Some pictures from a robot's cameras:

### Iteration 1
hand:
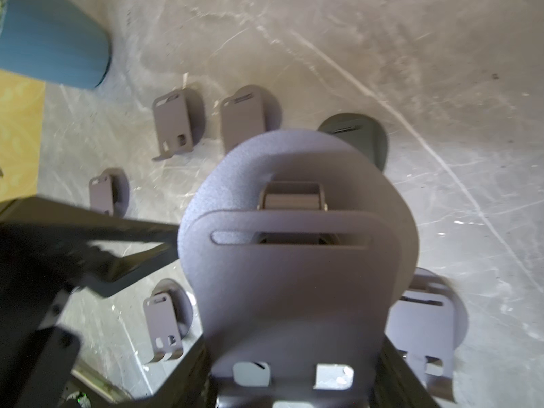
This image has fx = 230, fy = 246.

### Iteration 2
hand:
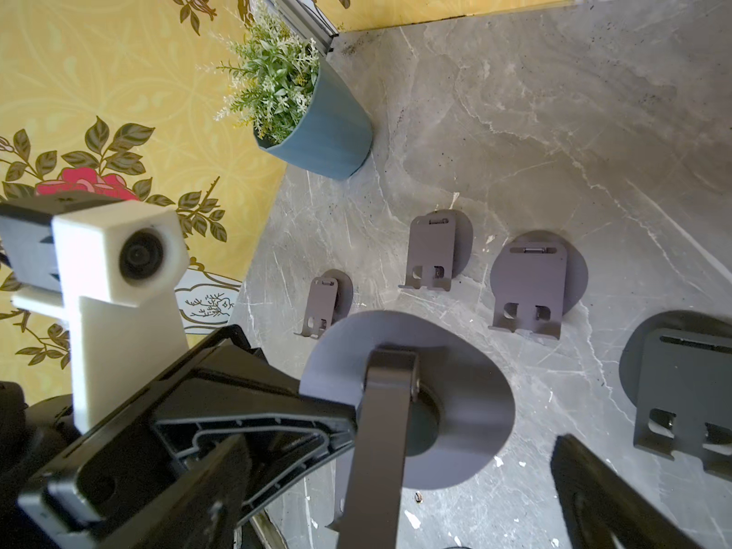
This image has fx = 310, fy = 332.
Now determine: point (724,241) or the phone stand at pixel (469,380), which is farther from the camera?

point (724,241)

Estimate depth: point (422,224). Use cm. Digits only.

36

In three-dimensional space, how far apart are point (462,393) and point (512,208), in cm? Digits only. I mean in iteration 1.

17

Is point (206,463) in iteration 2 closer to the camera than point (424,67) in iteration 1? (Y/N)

Y

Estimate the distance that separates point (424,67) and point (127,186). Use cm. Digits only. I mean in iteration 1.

43

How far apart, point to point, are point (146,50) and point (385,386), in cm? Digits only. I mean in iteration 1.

47

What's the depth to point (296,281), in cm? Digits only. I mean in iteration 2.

52

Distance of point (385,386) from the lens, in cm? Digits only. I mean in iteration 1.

7

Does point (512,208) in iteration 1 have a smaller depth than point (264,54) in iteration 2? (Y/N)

Y

